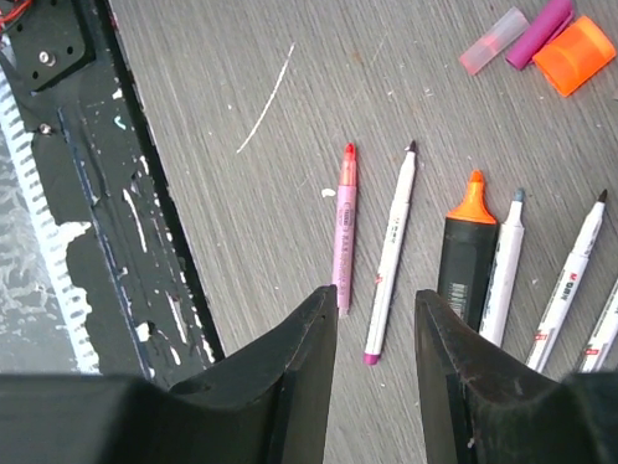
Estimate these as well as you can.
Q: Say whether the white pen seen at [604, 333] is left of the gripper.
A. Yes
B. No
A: B.
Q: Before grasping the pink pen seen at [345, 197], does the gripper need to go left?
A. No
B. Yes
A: B.
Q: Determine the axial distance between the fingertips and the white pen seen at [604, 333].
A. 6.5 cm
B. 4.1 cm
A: B.
